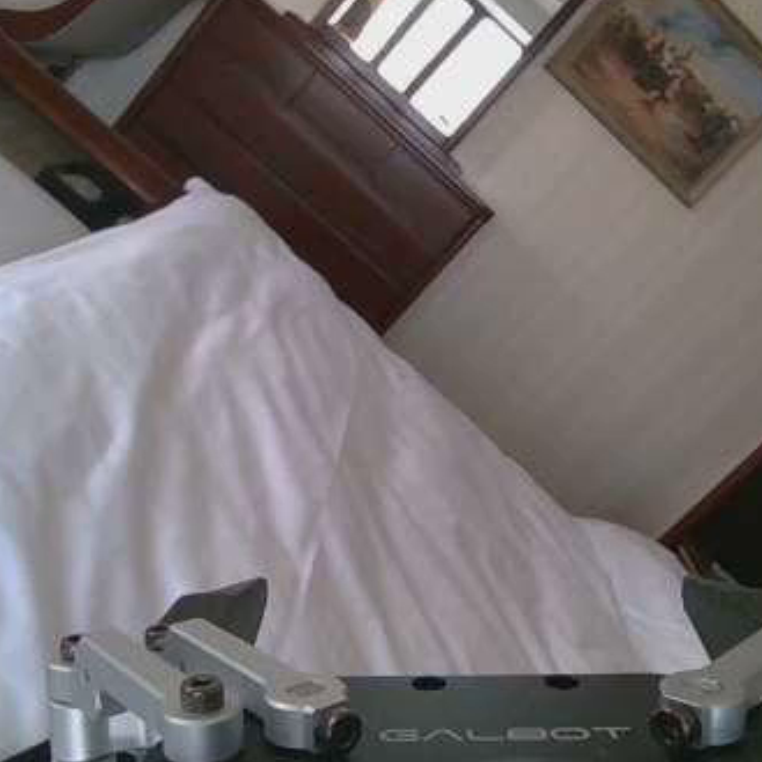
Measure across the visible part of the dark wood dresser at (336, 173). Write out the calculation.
Real size: about 114.5 cm
Opposite edges: (175, 50), (449, 260)
Apparent size = sqrt((449 - 175)^2 + (260 - 50)^2) = 345 px
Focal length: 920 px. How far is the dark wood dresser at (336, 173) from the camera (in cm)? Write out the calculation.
Distance = focal length * real size / apparent size = 920 * 114.5 / 345 = 305.3 cm
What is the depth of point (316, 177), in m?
3.119
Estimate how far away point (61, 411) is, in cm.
75.1
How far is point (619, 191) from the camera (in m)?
3.579
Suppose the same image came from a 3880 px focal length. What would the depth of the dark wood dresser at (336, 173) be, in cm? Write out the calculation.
Distance = focal length * real size / apparent size = 3880 * 114.5 / 345 = 1287.7 cm
